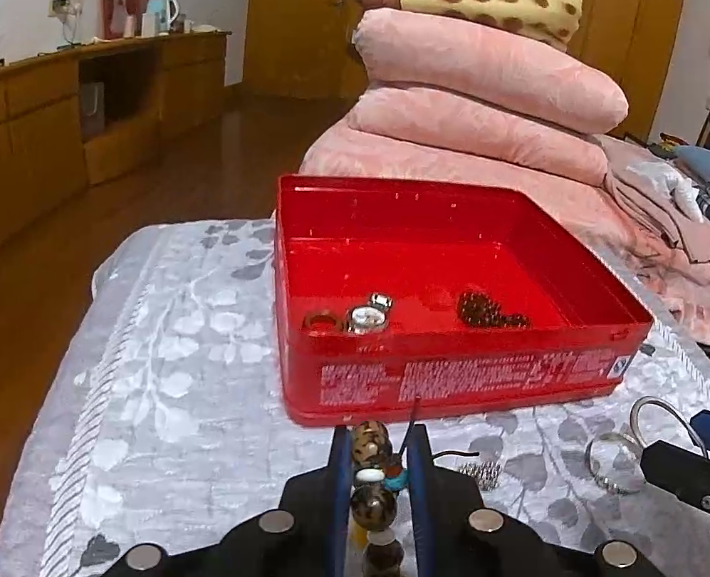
how much behind the spot at <332, 479> is the spot at <389, 251>
(in inches) Leave out the unit. 13.1
how much behind the spot at <104, 517> is the spot at <72, 133>
(in inches) Leave out the unit. 47.7
how much behind the spot at <661, 480> is the spot at <253, 353>
(in inches) Leave out the unit. 6.2
Estimate depth: the spot at <29, 338>. (in inches) Leave out the unit. 35.8
Distance, the spot at <72, 133> to the spot at <389, 251>, in inches? Leave out the unit. 63.1
